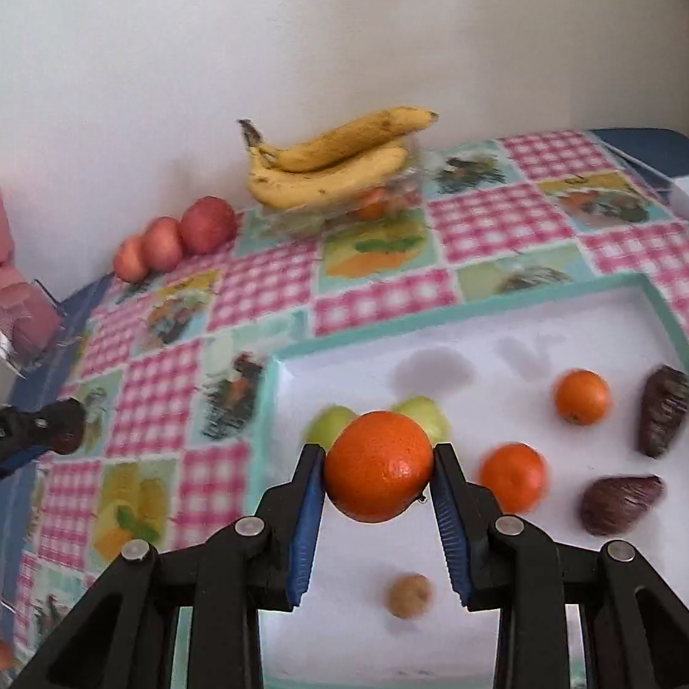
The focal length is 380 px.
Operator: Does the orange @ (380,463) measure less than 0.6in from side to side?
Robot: no
